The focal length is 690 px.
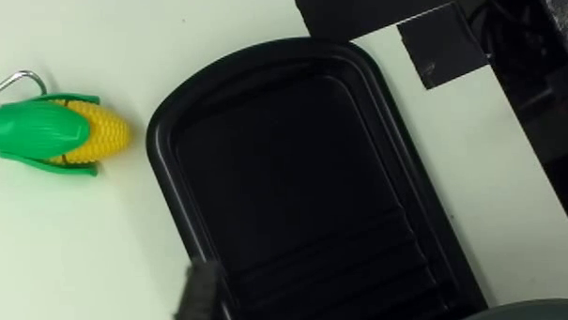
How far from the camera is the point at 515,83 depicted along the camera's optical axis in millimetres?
469

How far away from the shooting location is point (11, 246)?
1.344 feet

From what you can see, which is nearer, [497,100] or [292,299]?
[292,299]

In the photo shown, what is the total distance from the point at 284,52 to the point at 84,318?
0.660 ft

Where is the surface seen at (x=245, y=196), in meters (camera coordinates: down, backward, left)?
(0.023, -0.426, 0.024)

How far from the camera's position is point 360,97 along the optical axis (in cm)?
43.7

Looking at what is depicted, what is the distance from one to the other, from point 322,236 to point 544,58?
0.20m

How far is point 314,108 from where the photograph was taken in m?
0.44

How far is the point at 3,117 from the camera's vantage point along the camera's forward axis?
15.23 inches

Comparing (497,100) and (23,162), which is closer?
(23,162)

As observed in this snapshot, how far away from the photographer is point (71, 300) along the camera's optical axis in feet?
1.33

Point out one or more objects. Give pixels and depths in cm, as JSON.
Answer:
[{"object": "toy corn", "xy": [59, 133], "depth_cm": 38.5}]

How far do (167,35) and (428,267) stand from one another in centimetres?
22.2

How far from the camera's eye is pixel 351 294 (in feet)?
1.38

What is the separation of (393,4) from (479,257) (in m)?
0.18

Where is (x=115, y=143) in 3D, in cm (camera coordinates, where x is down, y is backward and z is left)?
(-1.0, -40.0, 9.8)

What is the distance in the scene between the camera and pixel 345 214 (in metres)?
0.43
